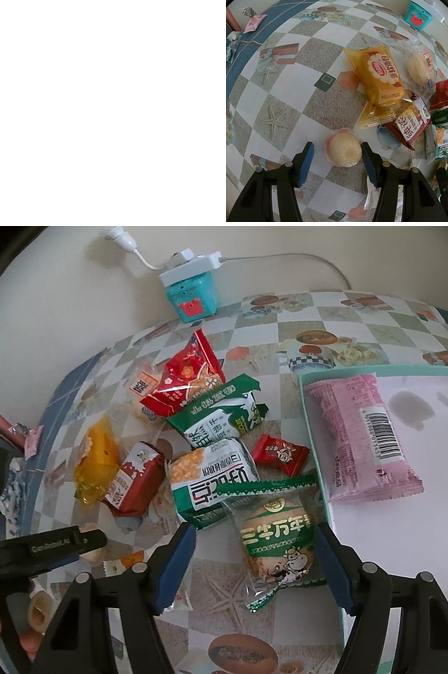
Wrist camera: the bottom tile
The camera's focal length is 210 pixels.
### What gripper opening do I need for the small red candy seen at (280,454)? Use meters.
0.023 m.

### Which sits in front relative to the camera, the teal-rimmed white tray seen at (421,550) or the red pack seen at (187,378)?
The teal-rimmed white tray.

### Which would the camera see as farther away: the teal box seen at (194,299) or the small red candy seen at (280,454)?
The teal box.

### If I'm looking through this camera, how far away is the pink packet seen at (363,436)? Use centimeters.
11.9 cm.

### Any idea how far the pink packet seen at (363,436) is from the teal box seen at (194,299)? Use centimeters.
36.7 cm.

